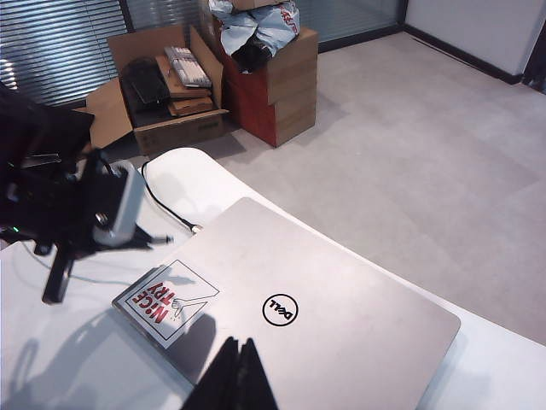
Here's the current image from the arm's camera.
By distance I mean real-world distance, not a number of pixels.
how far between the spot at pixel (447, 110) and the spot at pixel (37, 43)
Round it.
I'd say 206cm.

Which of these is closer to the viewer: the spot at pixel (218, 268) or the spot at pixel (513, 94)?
The spot at pixel (218, 268) is closer.

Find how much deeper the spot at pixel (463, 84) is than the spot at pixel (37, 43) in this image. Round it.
Something like 41cm.

